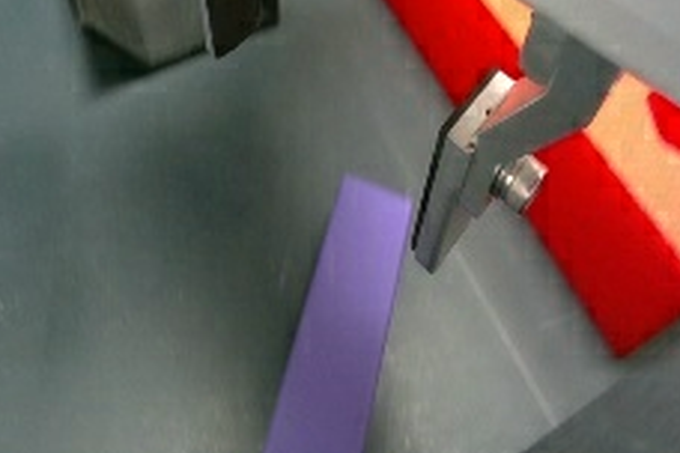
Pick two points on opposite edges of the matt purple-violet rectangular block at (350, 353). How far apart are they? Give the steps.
True size ≈ 3.1 cm
Edges: (296, 343), (381, 360)
Size in pixels = √((381 - 296)² + (360 - 343)²) = 87 px
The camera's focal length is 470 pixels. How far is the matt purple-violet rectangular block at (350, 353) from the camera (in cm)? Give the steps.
Distance = focal length · true size / size in pixels = 470 · 3.1 / 87 = 16.7 cm
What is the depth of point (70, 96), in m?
0.248
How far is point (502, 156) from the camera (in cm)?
10.8
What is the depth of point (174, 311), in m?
0.197
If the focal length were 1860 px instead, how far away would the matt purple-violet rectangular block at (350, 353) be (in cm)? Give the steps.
Distance = focal length · true size / size in pixels = 1860 · 3.1 / 87 = 66.3 cm
